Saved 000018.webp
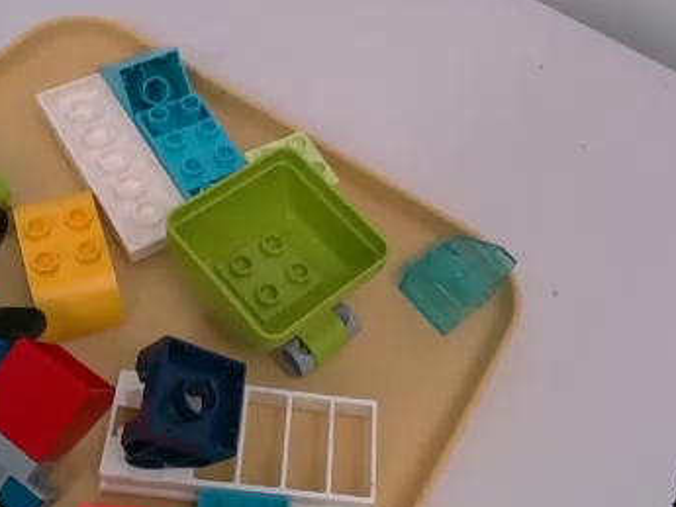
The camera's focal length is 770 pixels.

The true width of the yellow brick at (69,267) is 0.033 meters.
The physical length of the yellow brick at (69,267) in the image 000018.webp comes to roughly 0.057 meters.
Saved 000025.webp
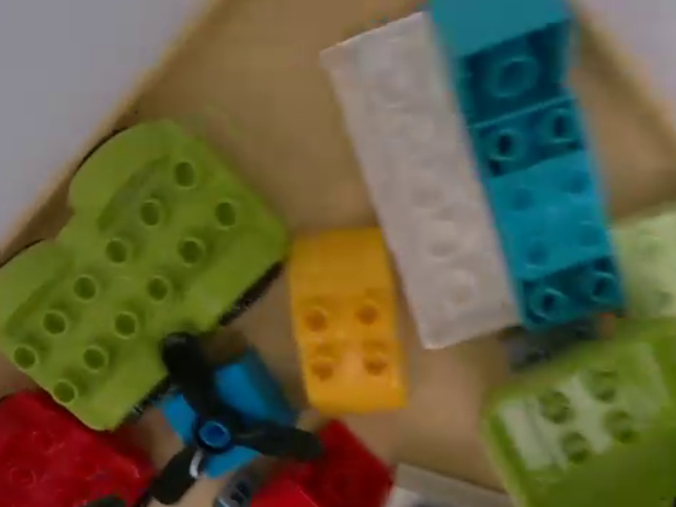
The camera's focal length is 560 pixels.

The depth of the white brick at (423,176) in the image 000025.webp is 0.172 meters.
